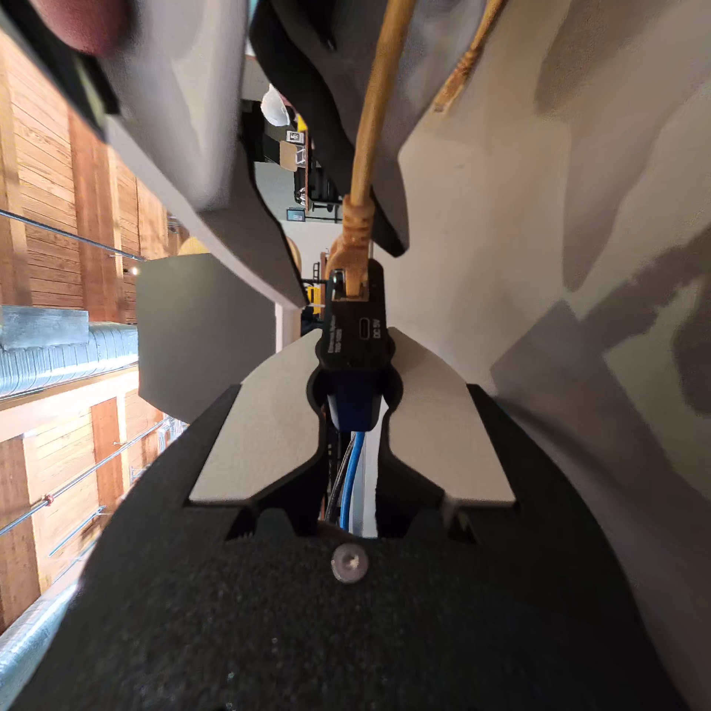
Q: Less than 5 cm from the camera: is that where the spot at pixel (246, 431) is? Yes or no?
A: no
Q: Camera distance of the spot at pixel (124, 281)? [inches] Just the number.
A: 167.4
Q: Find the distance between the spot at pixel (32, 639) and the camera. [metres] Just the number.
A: 2.297
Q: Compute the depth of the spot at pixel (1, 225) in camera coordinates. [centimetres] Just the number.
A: 230.6
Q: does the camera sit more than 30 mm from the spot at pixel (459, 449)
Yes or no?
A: yes
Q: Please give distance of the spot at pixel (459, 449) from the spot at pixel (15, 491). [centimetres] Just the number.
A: 400.9
